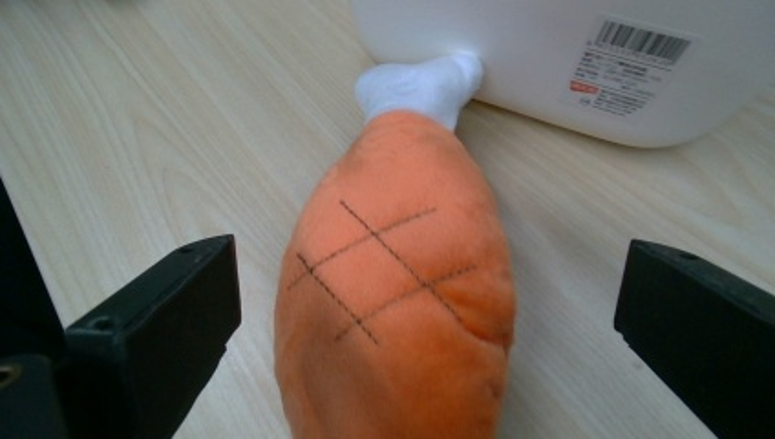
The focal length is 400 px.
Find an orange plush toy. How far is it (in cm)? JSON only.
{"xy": [403, 293], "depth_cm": 10.7}
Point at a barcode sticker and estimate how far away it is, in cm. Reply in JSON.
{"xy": [631, 63], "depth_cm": 12.8}
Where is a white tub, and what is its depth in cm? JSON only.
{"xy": [565, 63], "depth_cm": 14.0}
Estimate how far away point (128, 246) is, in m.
0.180
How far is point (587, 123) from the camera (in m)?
0.160
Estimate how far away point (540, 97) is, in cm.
16.0
